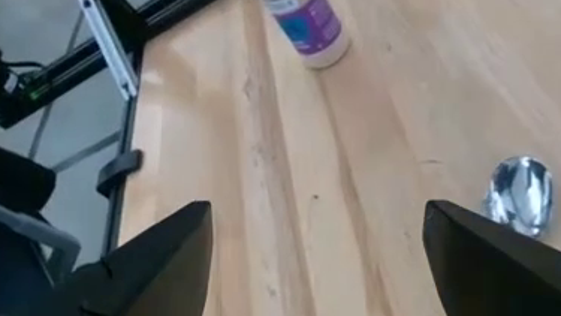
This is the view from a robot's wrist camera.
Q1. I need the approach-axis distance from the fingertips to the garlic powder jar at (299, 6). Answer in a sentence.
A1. Along the tool axis, the garlic powder jar at (299, 6) sits beyond the tool tip by 31.4 centimeters.

